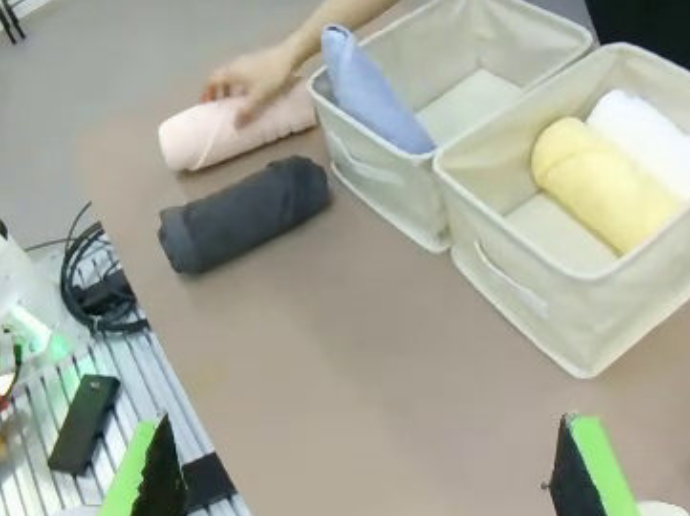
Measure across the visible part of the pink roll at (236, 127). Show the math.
True size: about 7.3 cm
Edge pixels: (226, 100), (245, 151)
Apparent size = sqrt((245 - 226)^2 + (151 - 100)^2) = 54 px
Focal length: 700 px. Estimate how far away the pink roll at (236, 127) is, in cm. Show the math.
Depth = focal length * true size / apparent size = 700 * 7.3 / 54 = 94.6 cm
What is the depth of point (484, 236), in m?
0.626
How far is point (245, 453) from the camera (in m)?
0.655
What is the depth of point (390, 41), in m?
0.830
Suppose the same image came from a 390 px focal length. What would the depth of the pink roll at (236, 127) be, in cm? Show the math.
Depth = focal length * true size / apparent size = 390 * 7.3 / 54 = 52.7 cm
